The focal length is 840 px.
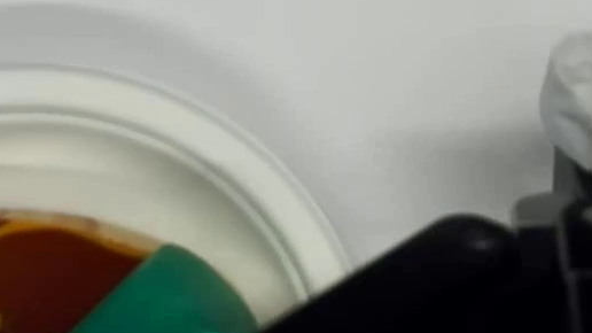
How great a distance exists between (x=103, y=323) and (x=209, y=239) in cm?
3.3

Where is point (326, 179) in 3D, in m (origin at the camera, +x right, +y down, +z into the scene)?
(0.008, 0.003, 0.204)

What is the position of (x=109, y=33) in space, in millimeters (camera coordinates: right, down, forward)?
(-42, -31, 202)

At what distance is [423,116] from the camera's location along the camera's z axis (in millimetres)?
201

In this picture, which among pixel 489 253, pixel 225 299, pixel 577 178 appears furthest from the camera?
pixel 225 299

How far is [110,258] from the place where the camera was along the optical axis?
0.195 meters

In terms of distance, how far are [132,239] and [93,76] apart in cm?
3.7

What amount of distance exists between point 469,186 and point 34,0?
110 mm

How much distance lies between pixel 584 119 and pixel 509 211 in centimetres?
5.2

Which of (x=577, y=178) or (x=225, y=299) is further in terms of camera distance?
(x=225, y=299)

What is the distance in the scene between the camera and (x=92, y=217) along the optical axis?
0.201 m

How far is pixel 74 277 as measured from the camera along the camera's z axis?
19.5cm

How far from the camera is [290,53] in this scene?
0.201 m

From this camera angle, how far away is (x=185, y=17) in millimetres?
201

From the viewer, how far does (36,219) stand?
0.648ft

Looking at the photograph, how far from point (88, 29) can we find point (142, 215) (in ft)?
0.146

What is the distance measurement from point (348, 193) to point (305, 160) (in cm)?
1.3

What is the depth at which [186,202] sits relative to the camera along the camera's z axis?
0.199 m

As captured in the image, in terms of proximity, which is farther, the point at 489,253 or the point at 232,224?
the point at 232,224

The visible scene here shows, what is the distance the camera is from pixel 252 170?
19.0cm

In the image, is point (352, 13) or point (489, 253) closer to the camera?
point (489, 253)

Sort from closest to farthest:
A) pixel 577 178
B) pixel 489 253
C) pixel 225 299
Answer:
1. pixel 489 253
2. pixel 577 178
3. pixel 225 299

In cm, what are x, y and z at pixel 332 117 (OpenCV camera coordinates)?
(0.9, -1.2, 20.2)
